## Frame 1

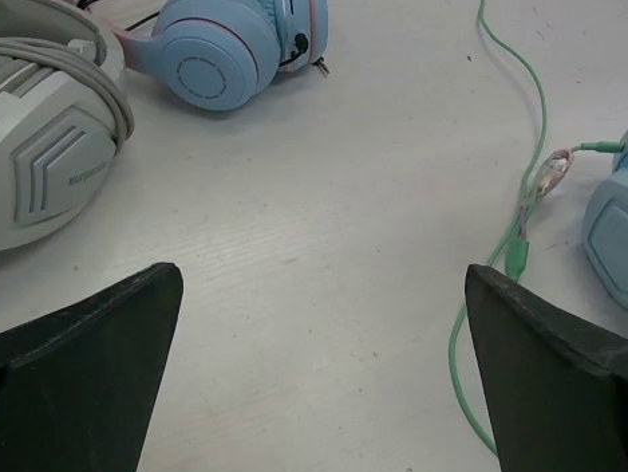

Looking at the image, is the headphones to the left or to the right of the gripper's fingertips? Left.
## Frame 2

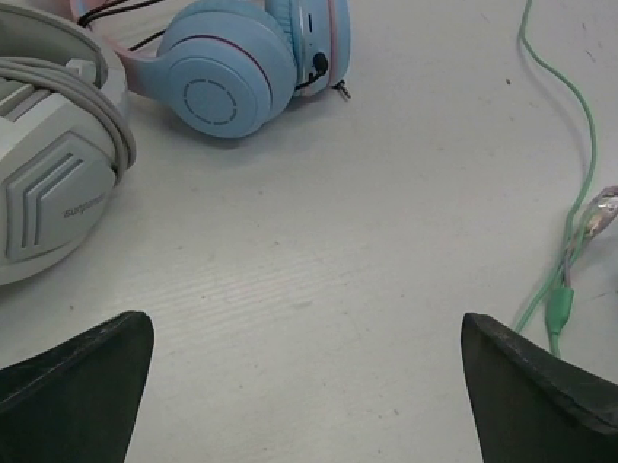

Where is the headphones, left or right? Left.
